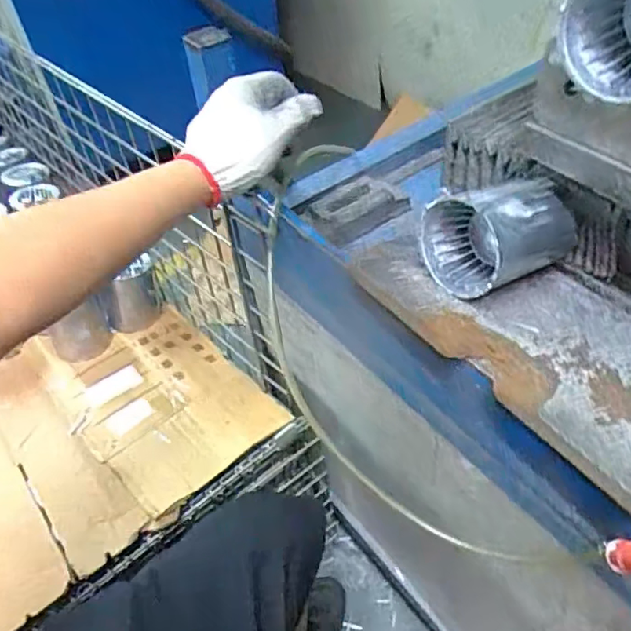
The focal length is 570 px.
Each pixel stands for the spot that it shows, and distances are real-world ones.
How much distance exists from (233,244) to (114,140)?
0.251 meters

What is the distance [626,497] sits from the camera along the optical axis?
386mm

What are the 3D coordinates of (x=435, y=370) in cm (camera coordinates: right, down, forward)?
(11.2, 5.2, 53.3)

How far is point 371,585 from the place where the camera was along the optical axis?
113.1cm

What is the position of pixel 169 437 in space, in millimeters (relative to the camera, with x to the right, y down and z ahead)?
(-207, 174, 812)

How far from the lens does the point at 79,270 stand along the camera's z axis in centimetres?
46.0

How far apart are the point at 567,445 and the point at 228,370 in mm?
578

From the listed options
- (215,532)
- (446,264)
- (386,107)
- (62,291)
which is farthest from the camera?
(386,107)

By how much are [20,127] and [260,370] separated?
0.718 meters

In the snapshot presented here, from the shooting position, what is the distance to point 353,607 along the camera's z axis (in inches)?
43.50

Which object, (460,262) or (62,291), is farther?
(460,262)

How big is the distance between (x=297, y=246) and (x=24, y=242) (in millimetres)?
279

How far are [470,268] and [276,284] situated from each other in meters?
0.284

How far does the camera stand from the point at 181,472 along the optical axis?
0.760 m

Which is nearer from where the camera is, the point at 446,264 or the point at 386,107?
the point at 446,264

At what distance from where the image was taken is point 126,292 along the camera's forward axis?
3.065 feet

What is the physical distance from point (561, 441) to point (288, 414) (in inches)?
18.85

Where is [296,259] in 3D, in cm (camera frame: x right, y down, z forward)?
(-2.2, -6.5, 66.3)

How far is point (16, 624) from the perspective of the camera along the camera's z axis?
639mm

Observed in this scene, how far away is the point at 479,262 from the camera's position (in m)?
0.557

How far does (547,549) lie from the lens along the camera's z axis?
529 mm

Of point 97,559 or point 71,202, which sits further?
point 97,559

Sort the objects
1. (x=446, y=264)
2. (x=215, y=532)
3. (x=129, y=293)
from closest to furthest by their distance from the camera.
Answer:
(x=446, y=264)
(x=215, y=532)
(x=129, y=293)
